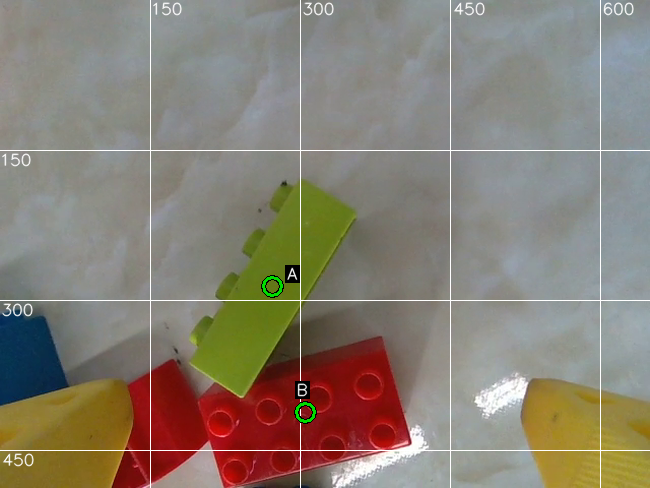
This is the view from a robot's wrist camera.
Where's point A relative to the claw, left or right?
Left
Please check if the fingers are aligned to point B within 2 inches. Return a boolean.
True
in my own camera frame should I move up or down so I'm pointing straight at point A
Up
